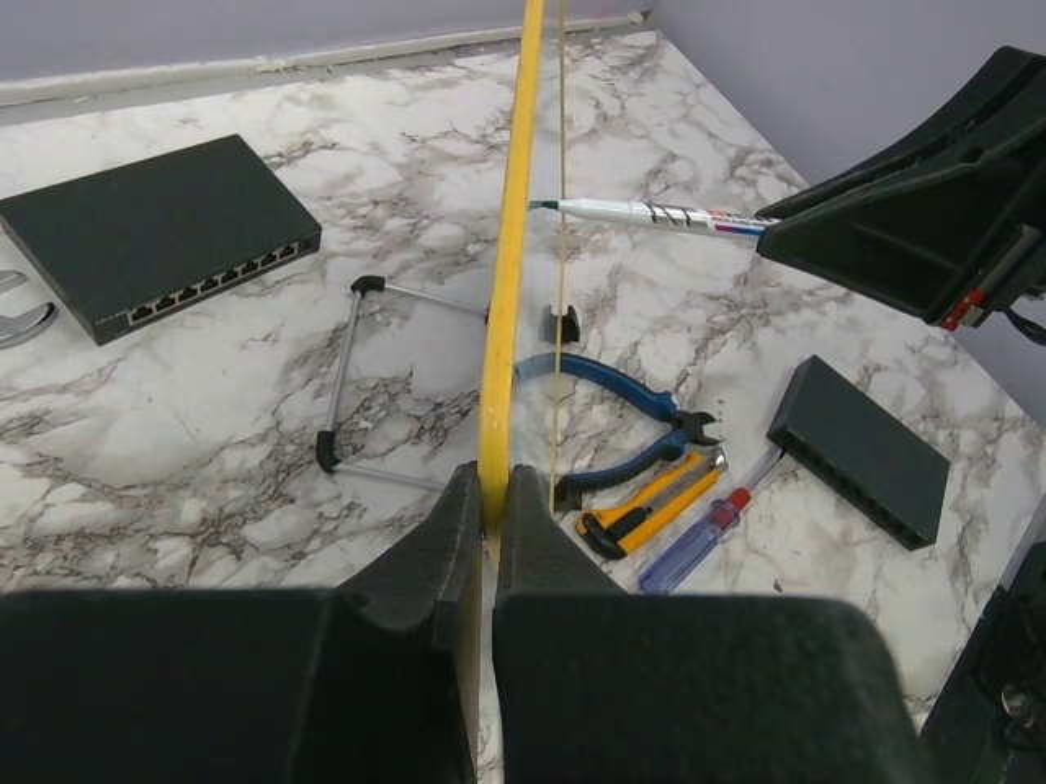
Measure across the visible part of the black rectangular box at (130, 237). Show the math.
Actual size ≈ 16.1 cm
Opposite edges: (42, 276), (274, 175)
Apparent size = √((274 - 42)² + (276 - 175)²) = 253 px
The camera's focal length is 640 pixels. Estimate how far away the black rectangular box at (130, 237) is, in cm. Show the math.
Depth = focal length · actual size / apparent size = 640 · 16.1 / 253 = 40.7 cm
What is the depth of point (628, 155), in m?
0.668
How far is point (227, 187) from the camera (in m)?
0.439
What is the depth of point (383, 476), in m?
0.398
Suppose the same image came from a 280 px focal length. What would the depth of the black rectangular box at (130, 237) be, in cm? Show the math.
Depth = focal length · actual size / apparent size = 280 · 16.1 / 253 = 17.8 cm
